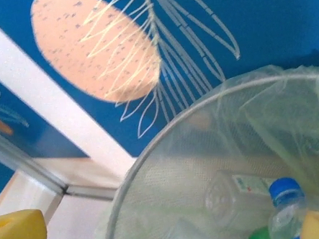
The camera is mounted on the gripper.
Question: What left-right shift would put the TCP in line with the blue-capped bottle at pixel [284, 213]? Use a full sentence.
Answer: The sideways correction needed to align the end effector with the blue-capped bottle at pixel [284, 213] is 105 mm right.

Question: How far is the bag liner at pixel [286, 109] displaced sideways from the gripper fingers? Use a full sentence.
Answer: The left/right gap between the gripper fingers and the bag liner at pixel [286, 109] measures 111 mm right.

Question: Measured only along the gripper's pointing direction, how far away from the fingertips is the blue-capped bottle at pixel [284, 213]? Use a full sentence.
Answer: The along-axis distance from the fingertips to the blue-capped bottle at pixel [284, 213] works out to 129 mm.

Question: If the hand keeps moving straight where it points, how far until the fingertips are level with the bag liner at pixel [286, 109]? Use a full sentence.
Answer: The fingertips would come level with the bag liner at pixel [286, 109] after a forward move of 185 mm.

